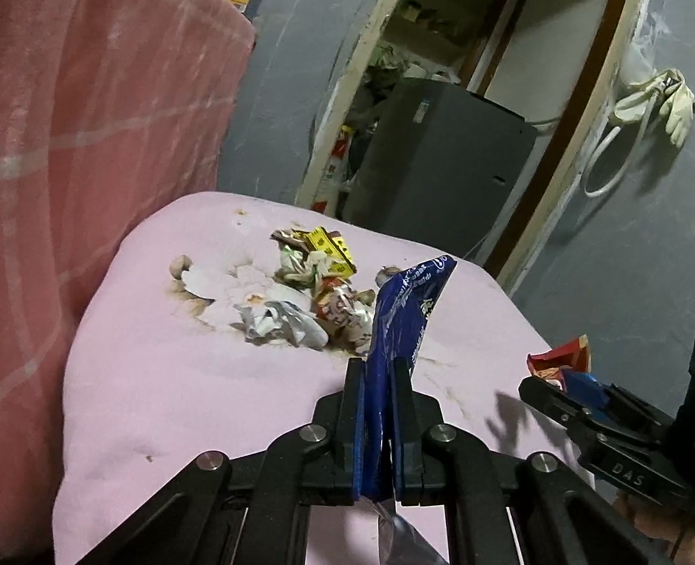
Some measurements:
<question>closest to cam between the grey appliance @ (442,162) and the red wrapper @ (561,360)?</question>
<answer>the red wrapper</answer>
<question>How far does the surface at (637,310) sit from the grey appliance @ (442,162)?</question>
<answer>Estimated: 83.9 cm.</answer>
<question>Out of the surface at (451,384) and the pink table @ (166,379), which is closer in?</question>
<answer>The pink table @ (166,379) is closer to the camera.</answer>
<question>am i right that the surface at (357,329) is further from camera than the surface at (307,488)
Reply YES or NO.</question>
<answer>YES</answer>
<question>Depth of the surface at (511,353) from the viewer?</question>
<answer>Roughly 30.3 cm.</answer>
